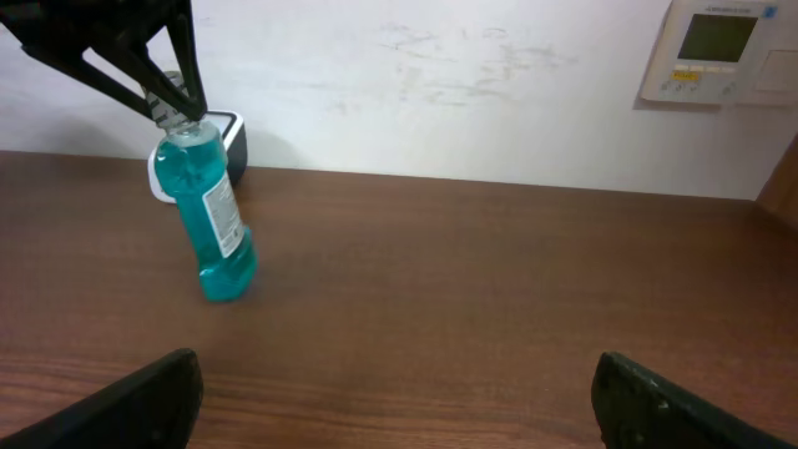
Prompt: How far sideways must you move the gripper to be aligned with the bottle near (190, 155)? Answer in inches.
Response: left 5.6 in

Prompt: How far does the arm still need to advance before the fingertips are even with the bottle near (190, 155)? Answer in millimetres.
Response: 199 mm

